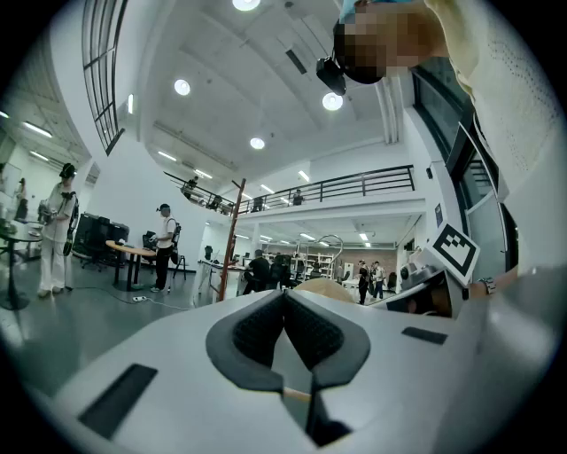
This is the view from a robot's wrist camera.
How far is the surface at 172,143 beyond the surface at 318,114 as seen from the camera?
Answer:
~1.76 m
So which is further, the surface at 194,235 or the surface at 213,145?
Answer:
the surface at 213,145
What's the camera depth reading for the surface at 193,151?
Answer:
~6.59 m
